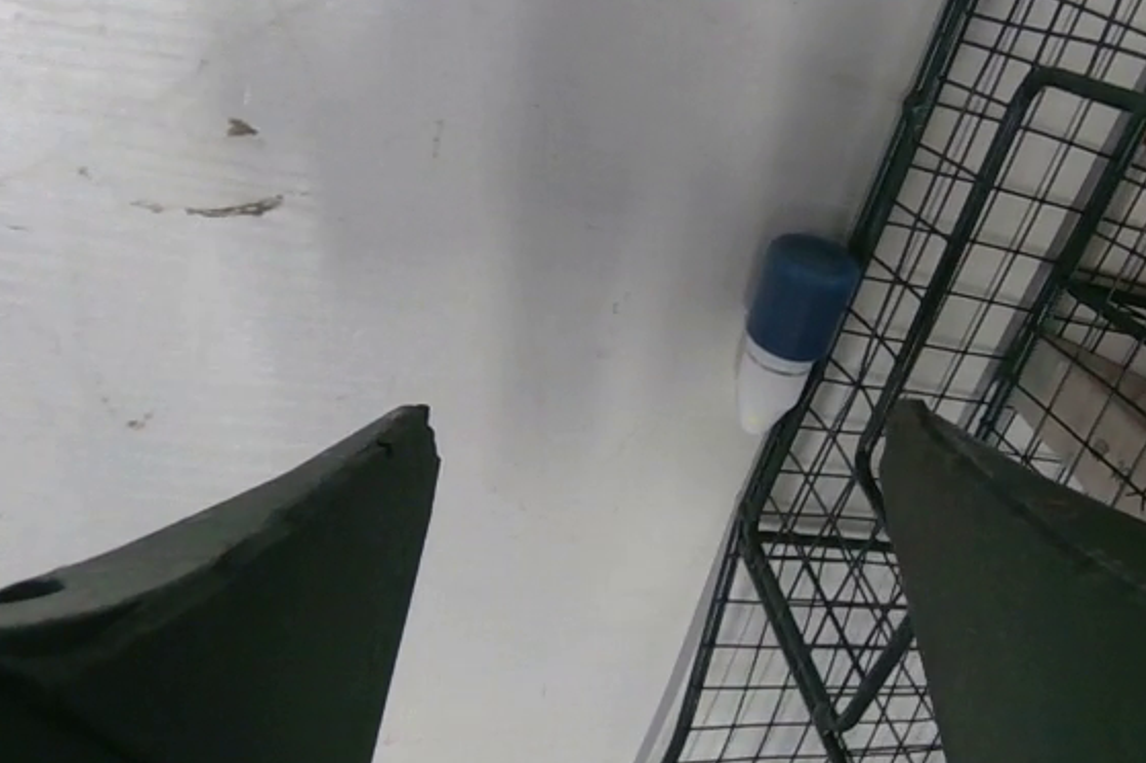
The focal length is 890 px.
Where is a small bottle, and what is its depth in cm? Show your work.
Pixel: (810, 273)
Edge pixels: (747, 323), (829, 350)
Span in pixels = √((829 − 747)² + (350 − 323)²) = 86 px
Physical span ≈ 2.0 cm
Distance from the camera = focal length × physical span ÷ span in pixels = 890 × 2.0 ÷ 86 = 20.7 cm
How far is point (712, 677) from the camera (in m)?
0.280
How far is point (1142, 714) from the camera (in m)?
0.068
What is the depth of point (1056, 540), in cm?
8.7
